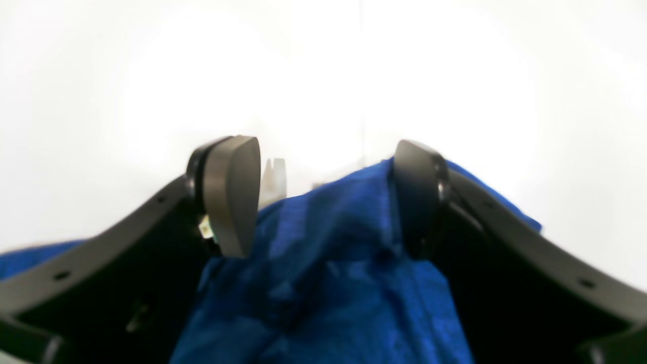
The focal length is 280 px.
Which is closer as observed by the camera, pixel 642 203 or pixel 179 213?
pixel 179 213

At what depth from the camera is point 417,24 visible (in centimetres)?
15.5

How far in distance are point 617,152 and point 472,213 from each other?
157mm

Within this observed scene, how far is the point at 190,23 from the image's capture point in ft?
0.53

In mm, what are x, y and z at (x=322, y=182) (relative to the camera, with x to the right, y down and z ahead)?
(-1, 0, 164)

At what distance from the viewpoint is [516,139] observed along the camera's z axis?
6.21 inches

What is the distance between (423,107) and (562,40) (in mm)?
84

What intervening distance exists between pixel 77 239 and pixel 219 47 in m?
0.15

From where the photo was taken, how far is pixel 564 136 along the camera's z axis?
0.16 m

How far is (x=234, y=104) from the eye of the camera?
0.16 metres

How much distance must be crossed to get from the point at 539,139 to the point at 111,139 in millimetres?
253

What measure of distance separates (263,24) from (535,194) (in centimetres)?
18.5

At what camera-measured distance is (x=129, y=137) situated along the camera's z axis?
16.8 centimetres

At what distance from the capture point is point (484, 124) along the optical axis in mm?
158

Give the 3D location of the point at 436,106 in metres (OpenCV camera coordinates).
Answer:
(0.064, -0.043, 0.158)

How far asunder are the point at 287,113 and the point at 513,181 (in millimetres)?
137

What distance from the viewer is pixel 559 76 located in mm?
154

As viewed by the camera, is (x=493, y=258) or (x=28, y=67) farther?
(x=28, y=67)

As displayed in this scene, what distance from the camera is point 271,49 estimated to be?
160 millimetres

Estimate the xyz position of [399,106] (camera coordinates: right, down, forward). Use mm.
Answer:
(43, -43, 159)

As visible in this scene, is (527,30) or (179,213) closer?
(179,213)
